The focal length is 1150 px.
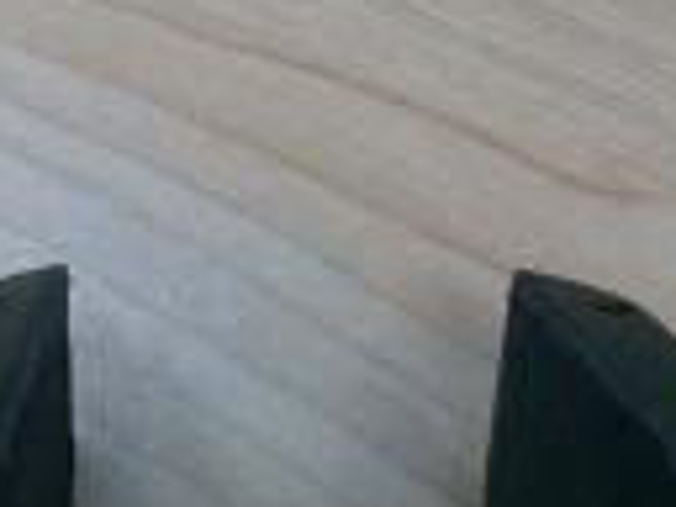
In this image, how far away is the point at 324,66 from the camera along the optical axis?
140mm

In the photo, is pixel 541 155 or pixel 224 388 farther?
pixel 541 155

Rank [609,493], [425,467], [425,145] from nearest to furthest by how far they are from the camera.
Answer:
[609,493] → [425,467] → [425,145]

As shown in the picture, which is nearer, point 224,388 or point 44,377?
point 44,377

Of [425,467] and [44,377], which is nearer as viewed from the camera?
[44,377]

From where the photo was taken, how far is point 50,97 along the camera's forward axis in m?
0.132

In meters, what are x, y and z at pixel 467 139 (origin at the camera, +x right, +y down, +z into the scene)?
(0.014, -0.013, 0.137)

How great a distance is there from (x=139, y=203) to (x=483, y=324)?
3.9 centimetres

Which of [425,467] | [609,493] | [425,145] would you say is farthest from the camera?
[425,145]

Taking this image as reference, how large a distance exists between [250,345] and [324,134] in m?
0.029

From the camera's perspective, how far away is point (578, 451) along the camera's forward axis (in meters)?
0.084

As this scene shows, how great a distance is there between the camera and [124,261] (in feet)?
0.398

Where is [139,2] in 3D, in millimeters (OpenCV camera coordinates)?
(-25, -31, 142)

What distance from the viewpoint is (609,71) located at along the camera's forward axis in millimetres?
145

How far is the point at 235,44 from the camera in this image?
0.140 meters

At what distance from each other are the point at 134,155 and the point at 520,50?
4.9 cm

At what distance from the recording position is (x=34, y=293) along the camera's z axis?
89mm

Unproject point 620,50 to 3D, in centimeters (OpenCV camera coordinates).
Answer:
(3.4, -2.5, 14.8)

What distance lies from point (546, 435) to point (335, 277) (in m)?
0.040

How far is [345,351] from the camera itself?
0.119 meters

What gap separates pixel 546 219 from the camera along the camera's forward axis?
0.433 ft
